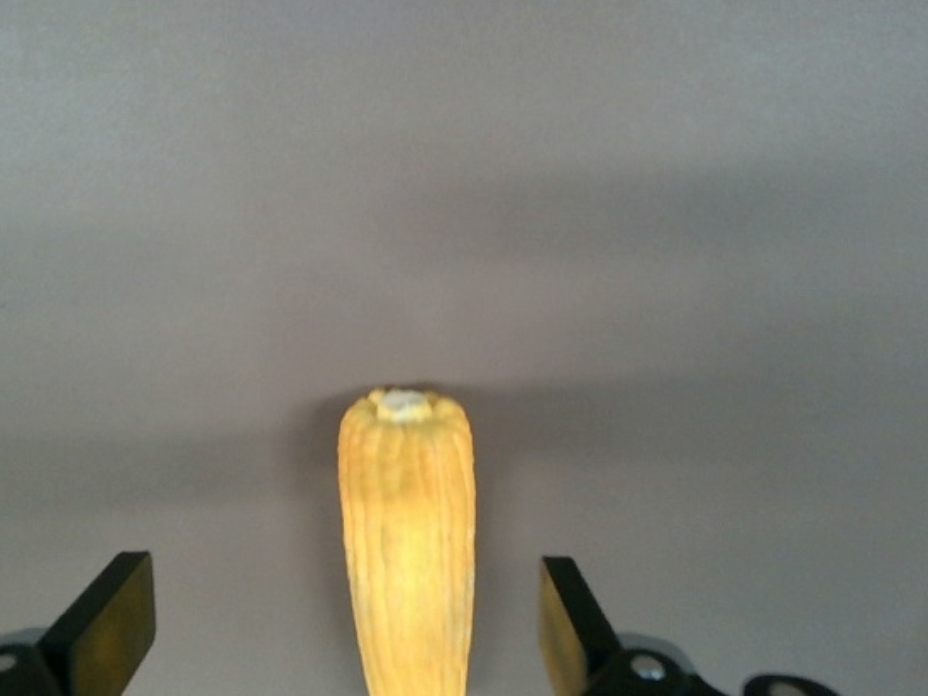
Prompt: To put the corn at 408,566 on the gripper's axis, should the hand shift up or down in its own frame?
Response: Go down.

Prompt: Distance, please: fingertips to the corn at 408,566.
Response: 7.9 cm in a straight line.

